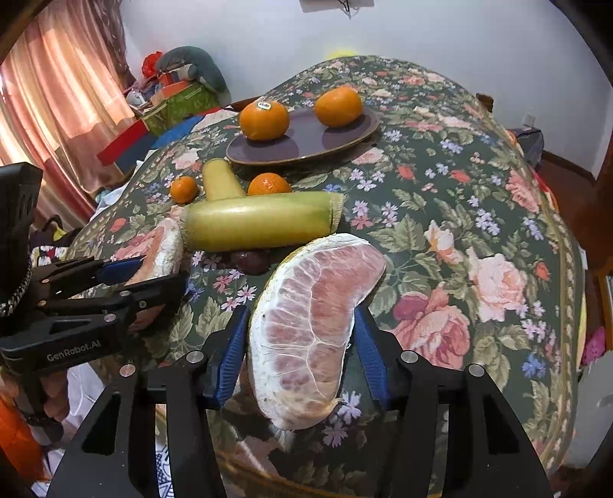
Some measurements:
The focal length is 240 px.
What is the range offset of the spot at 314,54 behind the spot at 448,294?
94.1 cm.

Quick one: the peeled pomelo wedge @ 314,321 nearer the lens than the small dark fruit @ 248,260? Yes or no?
Yes.

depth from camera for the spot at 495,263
13.8 cm.

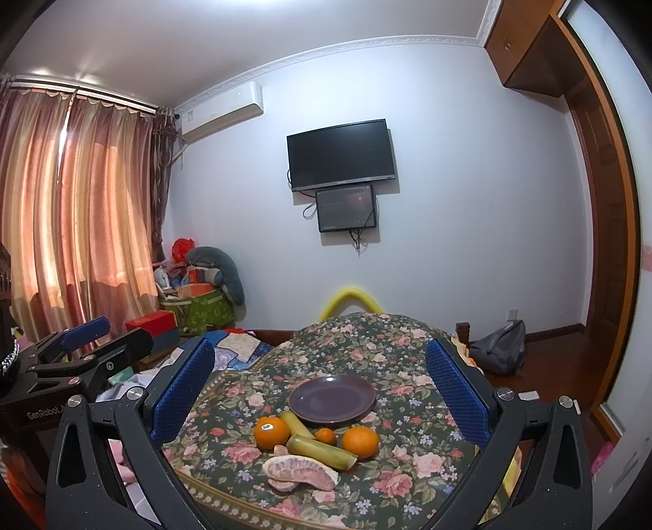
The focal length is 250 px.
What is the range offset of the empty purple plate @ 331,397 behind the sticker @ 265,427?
16.6 cm.

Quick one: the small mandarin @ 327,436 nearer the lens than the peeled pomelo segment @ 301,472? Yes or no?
No.

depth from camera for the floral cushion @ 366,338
83.6 cm.

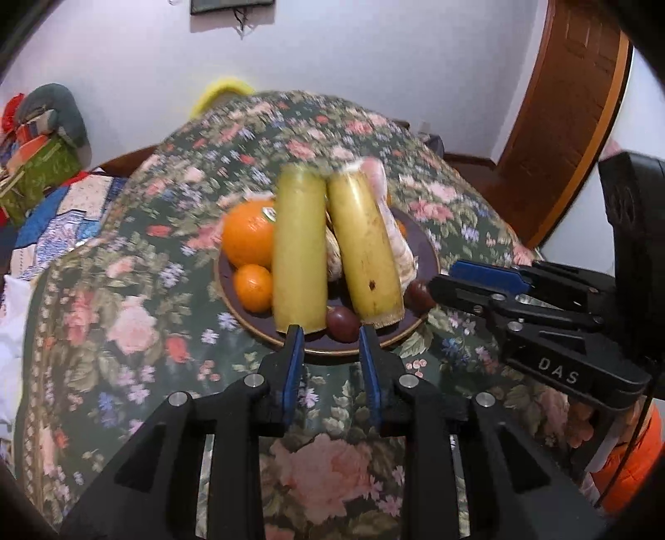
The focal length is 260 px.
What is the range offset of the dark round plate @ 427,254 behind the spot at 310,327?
6.8 cm.

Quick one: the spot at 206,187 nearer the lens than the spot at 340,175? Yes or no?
No.

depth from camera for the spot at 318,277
16.0 cm.

